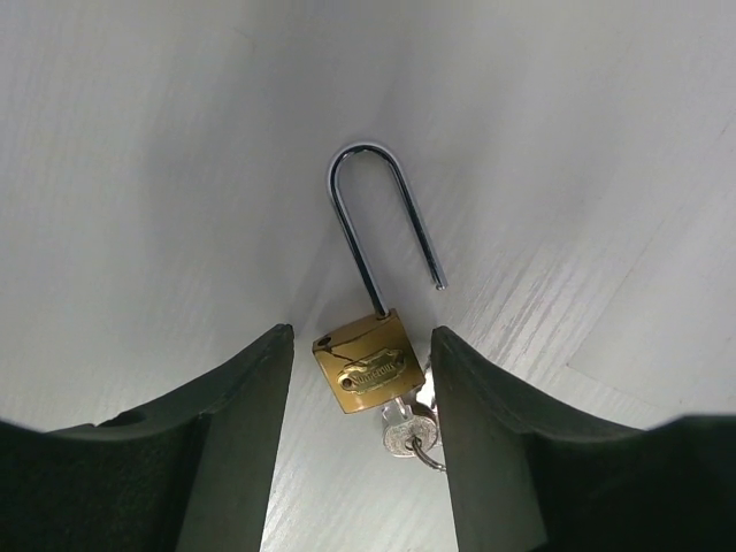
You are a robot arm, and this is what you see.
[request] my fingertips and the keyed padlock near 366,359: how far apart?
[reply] Roughly 0.011 meters.
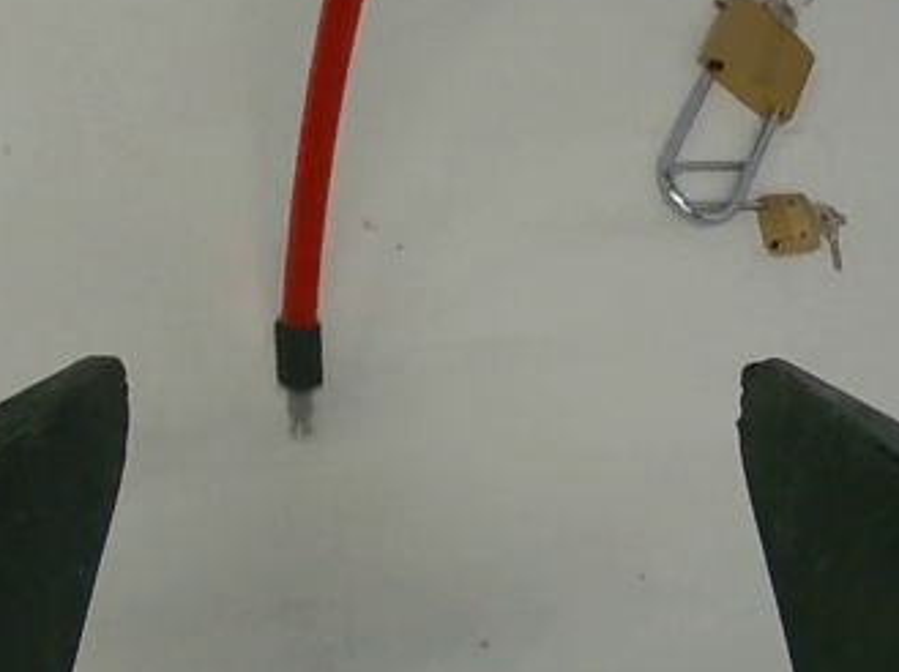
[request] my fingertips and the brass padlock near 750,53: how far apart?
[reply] Roughly 0.438 meters.
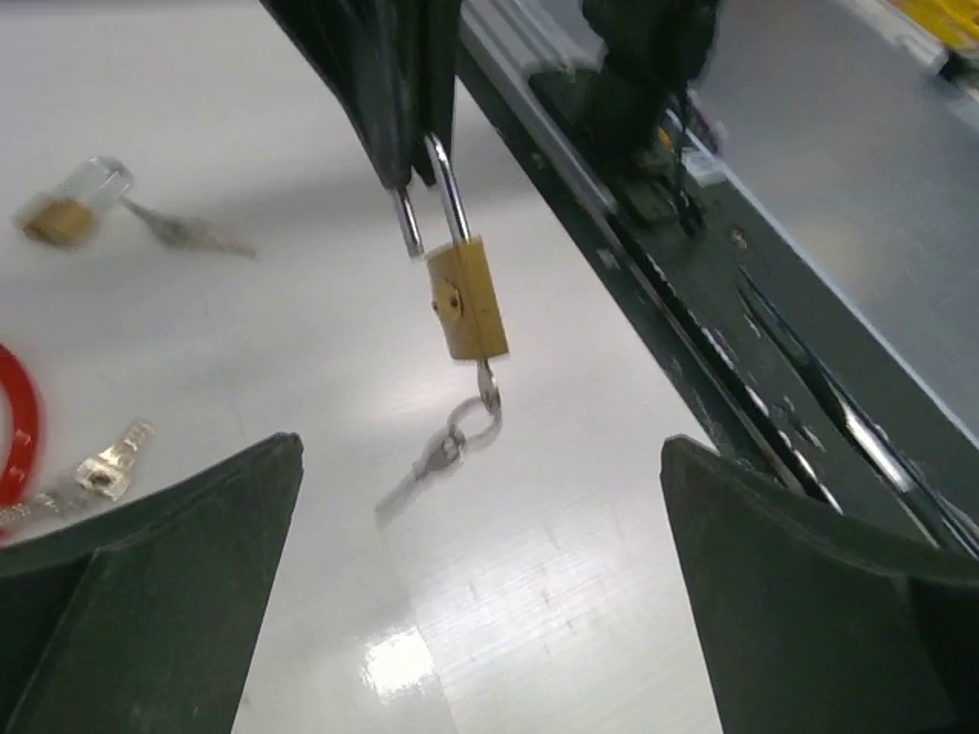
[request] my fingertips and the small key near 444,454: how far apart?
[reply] Roughly 0.159 meters.
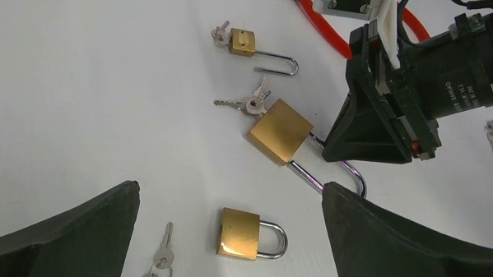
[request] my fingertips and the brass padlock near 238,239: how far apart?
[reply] Roughly 0.109 meters.
